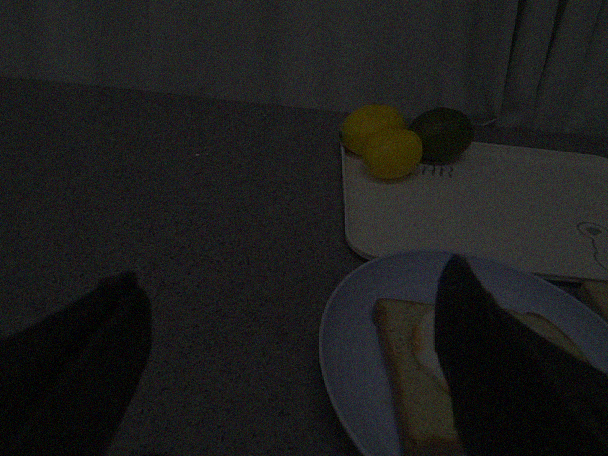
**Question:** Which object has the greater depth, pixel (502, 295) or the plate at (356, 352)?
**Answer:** Pixel (502, 295)

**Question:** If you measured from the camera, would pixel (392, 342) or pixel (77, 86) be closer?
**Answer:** Pixel (392, 342)

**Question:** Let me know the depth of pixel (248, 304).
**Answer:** 14.7in

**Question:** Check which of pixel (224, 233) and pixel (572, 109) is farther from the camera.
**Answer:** Pixel (572, 109)

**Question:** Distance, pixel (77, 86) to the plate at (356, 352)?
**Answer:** 23.7in

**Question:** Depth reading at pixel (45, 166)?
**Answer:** 20.2in

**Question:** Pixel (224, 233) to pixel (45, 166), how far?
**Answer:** 9.0in

